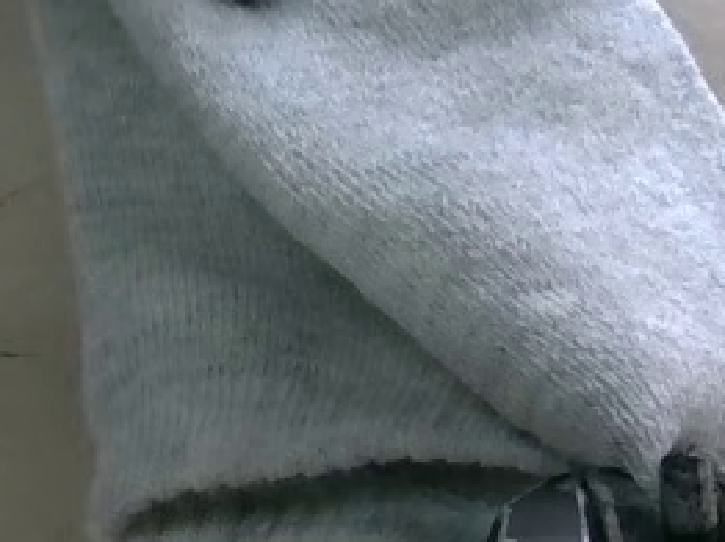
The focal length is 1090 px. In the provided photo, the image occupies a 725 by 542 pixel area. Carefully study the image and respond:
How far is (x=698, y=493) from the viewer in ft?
0.259

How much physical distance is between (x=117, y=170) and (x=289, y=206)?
0.030 m

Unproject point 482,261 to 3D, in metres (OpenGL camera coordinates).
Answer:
(0.011, 0.001, -0.102)

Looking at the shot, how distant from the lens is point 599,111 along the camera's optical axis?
0.418 feet

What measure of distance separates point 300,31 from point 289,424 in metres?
0.053

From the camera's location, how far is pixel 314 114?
0.123m

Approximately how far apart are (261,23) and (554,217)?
50 millimetres

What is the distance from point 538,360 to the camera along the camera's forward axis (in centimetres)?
9.5

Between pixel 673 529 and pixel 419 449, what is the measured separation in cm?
3.2

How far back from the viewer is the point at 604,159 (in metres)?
0.120

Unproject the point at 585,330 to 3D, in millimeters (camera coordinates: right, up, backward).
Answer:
(20, -5, -96)

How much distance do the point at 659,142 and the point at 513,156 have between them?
0.020 metres

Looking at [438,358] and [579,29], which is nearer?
[438,358]

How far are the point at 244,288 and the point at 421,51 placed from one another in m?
0.039

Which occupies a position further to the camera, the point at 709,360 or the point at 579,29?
the point at 579,29

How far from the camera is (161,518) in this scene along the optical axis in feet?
0.401

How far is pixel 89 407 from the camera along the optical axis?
0.421 ft

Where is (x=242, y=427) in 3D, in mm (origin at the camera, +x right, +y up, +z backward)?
(-12, -16, -110)

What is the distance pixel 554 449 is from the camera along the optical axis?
96 millimetres

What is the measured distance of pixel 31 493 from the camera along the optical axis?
0.126 metres
